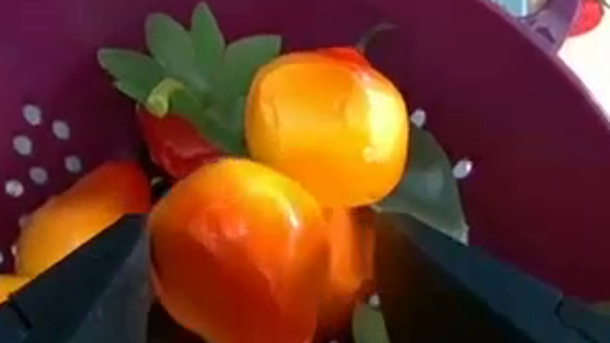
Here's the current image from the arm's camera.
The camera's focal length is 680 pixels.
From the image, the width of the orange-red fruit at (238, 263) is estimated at 3.0 centimeters.
